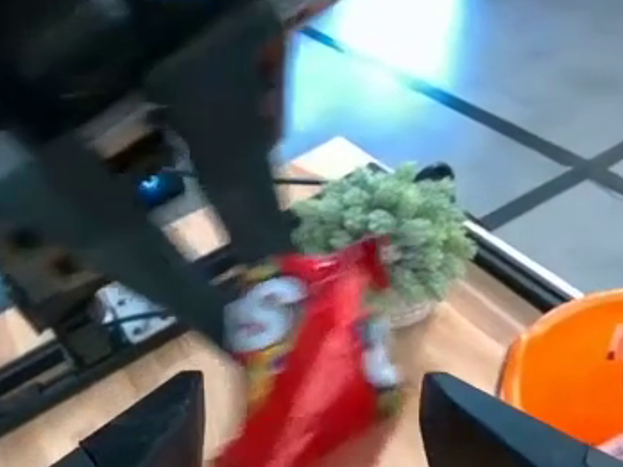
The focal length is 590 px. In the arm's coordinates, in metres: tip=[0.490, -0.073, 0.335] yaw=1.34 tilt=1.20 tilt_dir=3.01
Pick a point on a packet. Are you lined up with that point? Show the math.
Packet: at (303, 403)
Spot straight below the gripper: (329, 404)
Gap right in the picture ≈ -0.003 m
Gap up in the picture ≈ -0.009 m
Picture right, in the arm's axes = (cos(yaw), sin(yaw)) = (cos(1.34), sin(1.34)) = (0.229, 0.973)
Picture up, in the arm's axes = (-sin(yaw), cos(yaw)) = (-0.973, 0.229)
Move = gap right × picture right + gap up × picture up = -0.003 × (0.229, 0.973) + (-0.009) × (-0.973, 0.229) = (0.008, -0.005) m
Goal = tip + move = (0.490, -0.073) + (0.008, -0.005) = (0.498, -0.078) m
Distance to move = √(0.008² + (-0.005)²) = 0.009 m
Lined up (within 0.02 m)? 0.009 < 0.02, so yes
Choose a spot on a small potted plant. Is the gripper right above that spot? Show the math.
Small potted plant: at (392, 222)
Spot straight below the gripper: (329, 404)
Gap right in the picture ≈ 0.034 m
Gap up in the picture ≈ 0.313 m
Picture right, in the arm's axes = (cos(yaw), sin(yaw)) = (cos(1.34), sin(1.34)) = (0.229, 0.973)
Picture up, in the arm's axes = (-sin(yaw), cos(yaw)) = (-0.973, 0.229)
Move = gap right × picture right + gap up × picture up = 0.034 × (0.229, 0.973) + 0.313 × (-0.973, 0.229) = (-0.297, 0.105) m
Goal = tip + move = (0.490, -0.073) + (-0.297, 0.105) = (0.193, 0.032) m
Distance to move = √((-0.297)² + 0.105²) = 0.315 m
Lined up (within 0.02 m)? 0.315 ≥ 0.02, so no
